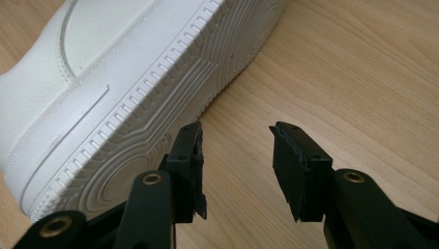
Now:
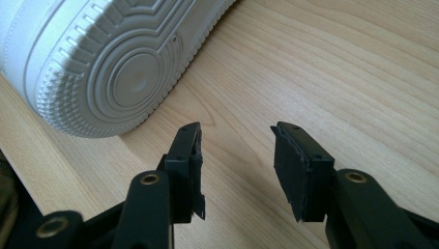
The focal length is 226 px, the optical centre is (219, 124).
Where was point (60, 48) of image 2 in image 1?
[58, 178]
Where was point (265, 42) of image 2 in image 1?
[248, 127]
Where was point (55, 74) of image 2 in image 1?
[51, 201]
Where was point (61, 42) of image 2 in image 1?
[60, 172]
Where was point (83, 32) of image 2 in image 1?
[80, 166]
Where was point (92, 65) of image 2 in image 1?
[85, 185]
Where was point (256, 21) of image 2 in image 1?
[241, 105]
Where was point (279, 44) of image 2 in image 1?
[260, 131]
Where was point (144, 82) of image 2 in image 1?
[133, 177]
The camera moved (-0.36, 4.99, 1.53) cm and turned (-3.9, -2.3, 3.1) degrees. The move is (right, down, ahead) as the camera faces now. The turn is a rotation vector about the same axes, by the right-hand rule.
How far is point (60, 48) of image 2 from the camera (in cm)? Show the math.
Match in image 1: (58, 178)
Lens distortion: small
With the camera's turn undone = (58, 178) rotated by (3.9, 2.3, -3.1) degrees = (76, 169)
Disparity in y = 169 − 48 = 121 px
Pixels from centre = 169 − 124 = 45 px
Depth = (focal length × move down − pixels from centre × move ahead) / disparity = (226 × 4.99 − 45 × 1.53) / 121 = (1127.74 − 68.85) / 121 = 1058.89 / 121 = 8.8 cm
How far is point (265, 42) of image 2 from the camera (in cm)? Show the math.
Match in image 1: (248, 127)
Lens distortion: small
With the camera's turn undone = (248, 127) rotated by (3.9, 2.3, -3.1) degrees = (257, 110)
Disparity in y = 110 − 42 = 68 px
Pixels from centre = 110 − 124 = -14 px
Depth = (focal length × move down − pixels from centre × move ahead) / disparity = (226 × 4.99 − (-14) × 1.53) / 68 = (1127.74 − (-21.42)) / 68 = 1149.16 / 68 = 16.9 cm
